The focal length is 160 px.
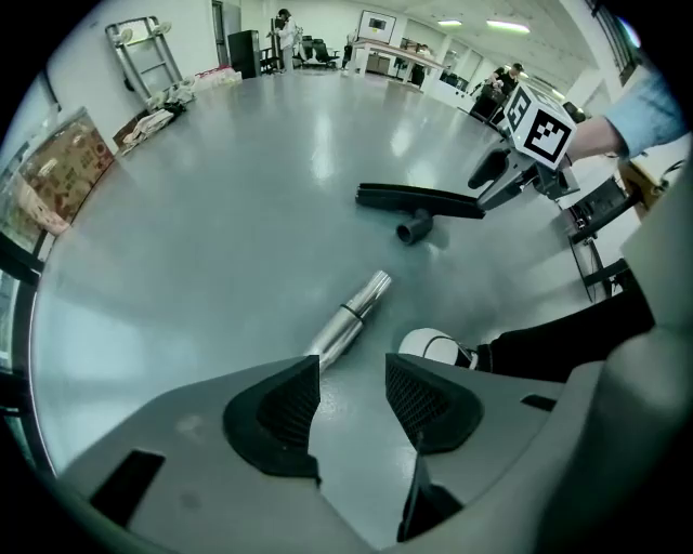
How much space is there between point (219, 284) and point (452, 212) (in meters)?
0.432

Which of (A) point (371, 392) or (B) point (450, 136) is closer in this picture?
(A) point (371, 392)

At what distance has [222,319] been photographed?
0.195 meters

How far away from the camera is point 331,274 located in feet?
0.814

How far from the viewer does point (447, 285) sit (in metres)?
0.276

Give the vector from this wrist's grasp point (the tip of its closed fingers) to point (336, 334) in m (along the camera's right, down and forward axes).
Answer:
(-0.027, 0.017, 0.080)

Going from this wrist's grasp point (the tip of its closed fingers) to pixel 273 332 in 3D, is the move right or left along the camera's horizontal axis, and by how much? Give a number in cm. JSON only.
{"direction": "left", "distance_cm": 11.5}

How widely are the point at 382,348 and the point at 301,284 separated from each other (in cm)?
15.0

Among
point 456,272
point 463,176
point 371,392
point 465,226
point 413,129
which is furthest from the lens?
point 413,129

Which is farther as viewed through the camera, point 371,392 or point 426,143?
point 426,143

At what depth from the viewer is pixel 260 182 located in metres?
0.296

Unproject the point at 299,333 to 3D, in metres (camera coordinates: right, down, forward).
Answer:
(-0.072, 0.079, 0.210)

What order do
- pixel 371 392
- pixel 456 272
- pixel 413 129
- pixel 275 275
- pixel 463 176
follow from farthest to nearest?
pixel 413 129, pixel 463 176, pixel 456 272, pixel 275 275, pixel 371 392

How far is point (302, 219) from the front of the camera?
276mm

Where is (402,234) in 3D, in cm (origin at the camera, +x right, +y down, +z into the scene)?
(9.0, -7.5, 28.5)

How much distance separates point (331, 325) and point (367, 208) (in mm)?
230

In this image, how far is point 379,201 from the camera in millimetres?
295

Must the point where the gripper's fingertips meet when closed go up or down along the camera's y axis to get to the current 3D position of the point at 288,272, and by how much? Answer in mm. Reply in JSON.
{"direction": "up", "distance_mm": 59}

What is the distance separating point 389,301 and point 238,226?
28.7cm

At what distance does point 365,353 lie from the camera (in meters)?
0.216

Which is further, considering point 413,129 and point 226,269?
point 413,129

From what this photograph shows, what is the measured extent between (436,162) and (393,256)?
42.8 centimetres

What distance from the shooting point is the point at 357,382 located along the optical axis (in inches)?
7.85

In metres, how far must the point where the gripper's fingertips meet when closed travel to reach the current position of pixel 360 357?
0.119

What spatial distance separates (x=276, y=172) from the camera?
1.027 feet

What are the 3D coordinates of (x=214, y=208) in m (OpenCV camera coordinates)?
(-0.272, -0.134, 0.257)

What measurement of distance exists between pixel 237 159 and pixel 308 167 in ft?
0.648
